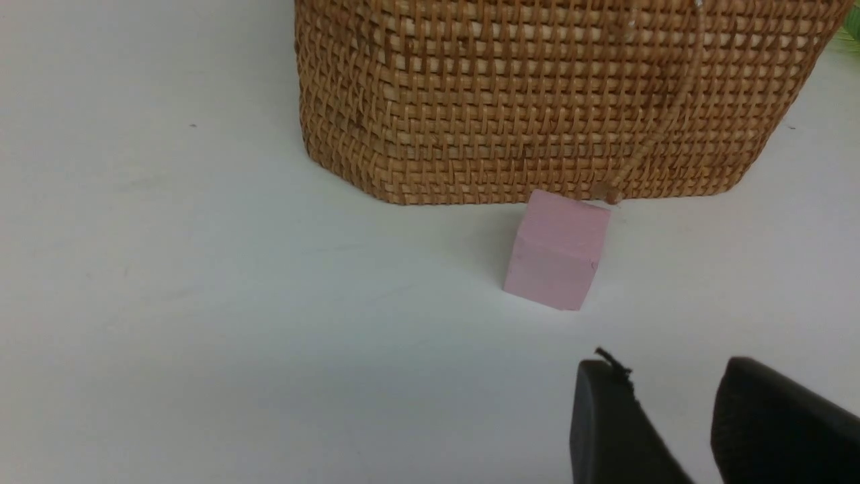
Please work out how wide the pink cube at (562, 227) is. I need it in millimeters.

33 millimeters

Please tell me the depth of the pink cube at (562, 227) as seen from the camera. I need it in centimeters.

25.1 centimeters

